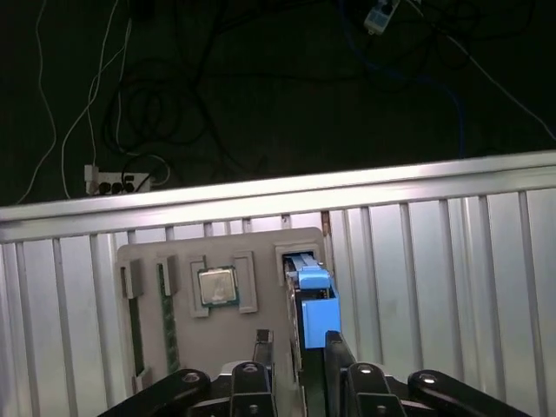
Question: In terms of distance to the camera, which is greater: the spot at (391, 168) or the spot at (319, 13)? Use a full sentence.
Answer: Out of the spot at (391, 168) and the spot at (319, 13), the one further from the camera is the spot at (319, 13).

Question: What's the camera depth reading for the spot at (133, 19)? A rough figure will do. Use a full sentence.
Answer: The depth at the spot at (133, 19) is 120 centimetres.

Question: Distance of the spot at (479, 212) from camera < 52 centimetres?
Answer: yes

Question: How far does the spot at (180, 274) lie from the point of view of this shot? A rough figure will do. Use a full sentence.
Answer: In this image, the depth of the spot at (180, 274) is roughly 34 centimetres.

